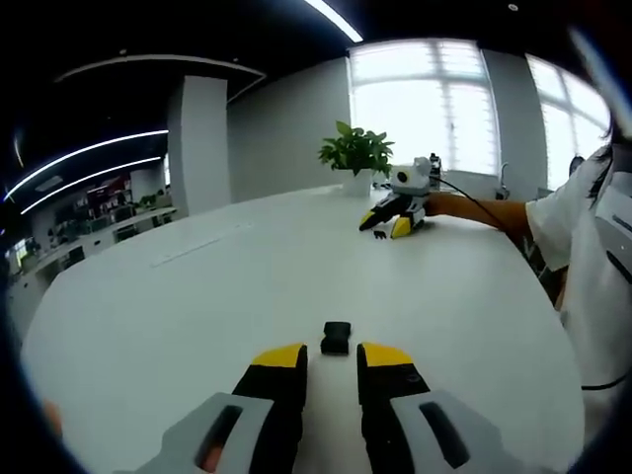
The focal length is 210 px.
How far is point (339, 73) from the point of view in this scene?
1.87m

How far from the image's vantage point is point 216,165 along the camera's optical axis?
2.38m

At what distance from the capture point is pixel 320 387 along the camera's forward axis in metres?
0.11

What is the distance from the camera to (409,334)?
143 mm

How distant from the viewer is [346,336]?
139 mm

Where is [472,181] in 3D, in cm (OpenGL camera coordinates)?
(157.3, 72.3, -174.9)

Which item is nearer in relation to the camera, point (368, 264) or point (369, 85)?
point (368, 264)

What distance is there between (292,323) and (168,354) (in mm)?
115

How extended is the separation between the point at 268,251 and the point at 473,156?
93.18 inches

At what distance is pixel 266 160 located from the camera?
2760mm

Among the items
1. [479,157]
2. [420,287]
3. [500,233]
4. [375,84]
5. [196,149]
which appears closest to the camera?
[420,287]

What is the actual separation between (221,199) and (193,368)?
2920 mm

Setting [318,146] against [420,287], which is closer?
[420,287]

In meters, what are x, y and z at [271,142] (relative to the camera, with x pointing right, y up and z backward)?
(-0.767, 1.497, -2.615)

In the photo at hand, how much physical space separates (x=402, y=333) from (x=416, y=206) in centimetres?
30.3

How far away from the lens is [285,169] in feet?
8.71

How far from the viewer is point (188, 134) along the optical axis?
1899 millimetres

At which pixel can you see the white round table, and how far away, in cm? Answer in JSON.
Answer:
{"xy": [178, 296], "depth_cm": 20.3}
